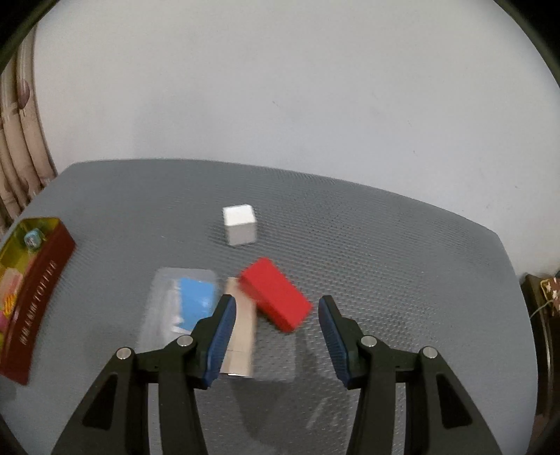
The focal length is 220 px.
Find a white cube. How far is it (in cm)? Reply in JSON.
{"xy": [240, 222], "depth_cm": 21.1}
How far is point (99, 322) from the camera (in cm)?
15.1
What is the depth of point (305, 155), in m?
0.327
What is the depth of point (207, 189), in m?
0.293
